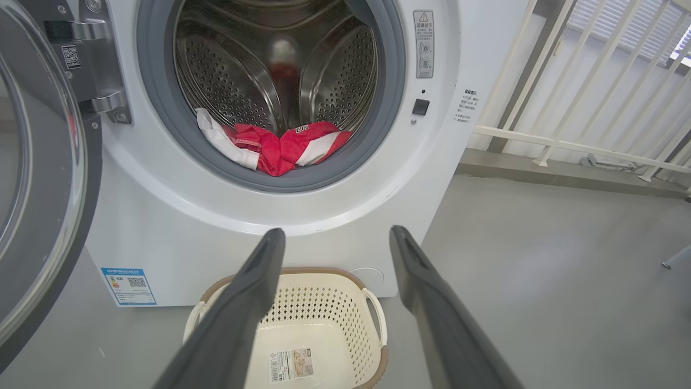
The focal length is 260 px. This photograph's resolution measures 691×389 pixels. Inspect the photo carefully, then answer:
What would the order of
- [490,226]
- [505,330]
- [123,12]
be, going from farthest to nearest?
[490,226]
[505,330]
[123,12]

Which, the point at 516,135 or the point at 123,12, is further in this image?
the point at 516,135

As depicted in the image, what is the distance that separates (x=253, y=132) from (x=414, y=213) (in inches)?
12.16

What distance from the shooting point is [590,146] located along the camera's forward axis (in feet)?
4.84

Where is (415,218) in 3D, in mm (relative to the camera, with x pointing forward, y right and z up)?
(463, 122, -19)

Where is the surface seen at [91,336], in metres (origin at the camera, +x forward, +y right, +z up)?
(0.423, -0.438, -0.222)

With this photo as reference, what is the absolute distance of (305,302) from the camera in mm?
547

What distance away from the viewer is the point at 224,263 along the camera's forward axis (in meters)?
0.47

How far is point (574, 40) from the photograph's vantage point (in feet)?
3.87

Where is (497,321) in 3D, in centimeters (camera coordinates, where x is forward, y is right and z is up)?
(71.8, 42.0, -31.8)

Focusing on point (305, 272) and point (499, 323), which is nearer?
point (305, 272)

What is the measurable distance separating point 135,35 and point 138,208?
9.10 inches

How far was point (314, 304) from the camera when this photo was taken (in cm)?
55.7

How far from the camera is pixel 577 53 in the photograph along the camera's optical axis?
1.19 m

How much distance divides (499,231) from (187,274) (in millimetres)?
1143

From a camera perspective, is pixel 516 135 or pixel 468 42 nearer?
pixel 468 42

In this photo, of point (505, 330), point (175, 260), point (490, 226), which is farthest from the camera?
point (490, 226)

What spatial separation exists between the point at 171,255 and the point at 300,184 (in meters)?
0.25

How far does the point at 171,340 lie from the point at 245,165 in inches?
13.69

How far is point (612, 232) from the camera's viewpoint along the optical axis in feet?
4.32

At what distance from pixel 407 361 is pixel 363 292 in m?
0.19

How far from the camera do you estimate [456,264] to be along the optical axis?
878 mm

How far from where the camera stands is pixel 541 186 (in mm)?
1604
